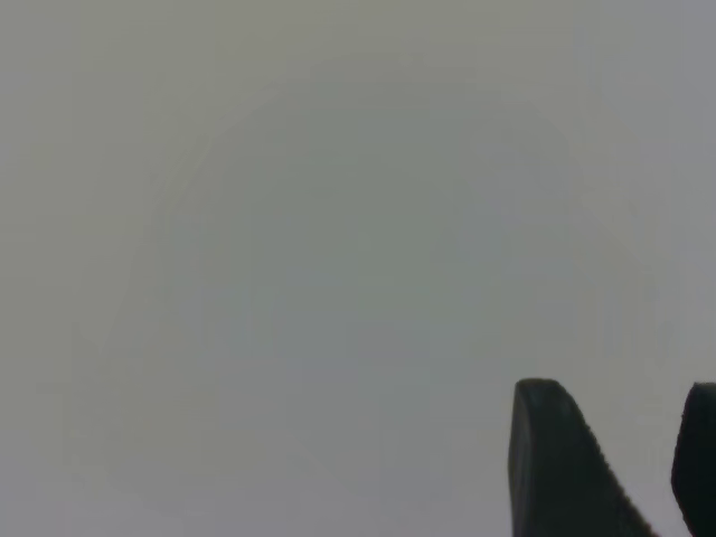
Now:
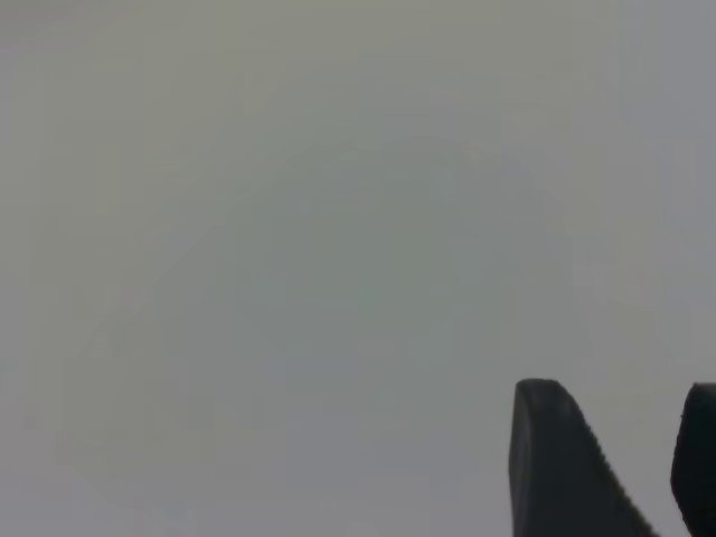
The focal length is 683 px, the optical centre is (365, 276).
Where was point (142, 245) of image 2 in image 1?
out of view
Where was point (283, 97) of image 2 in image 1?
out of view
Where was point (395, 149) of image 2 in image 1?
out of view
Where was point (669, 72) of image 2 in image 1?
out of view
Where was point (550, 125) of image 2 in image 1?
out of view
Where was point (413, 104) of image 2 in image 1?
out of view
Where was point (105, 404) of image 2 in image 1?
out of view
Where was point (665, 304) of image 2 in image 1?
out of view
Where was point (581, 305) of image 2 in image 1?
out of view
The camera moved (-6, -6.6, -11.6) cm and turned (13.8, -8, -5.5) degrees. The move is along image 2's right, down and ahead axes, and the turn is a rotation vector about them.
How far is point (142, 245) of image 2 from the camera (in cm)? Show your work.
Same point in image 1: out of view, so can't triangulate
Estimated depth ≈ 38.1 cm
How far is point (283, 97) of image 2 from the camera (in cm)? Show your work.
Same point in image 1: out of view, so can't triangulate
Estimated depth ≈ 39.0 cm
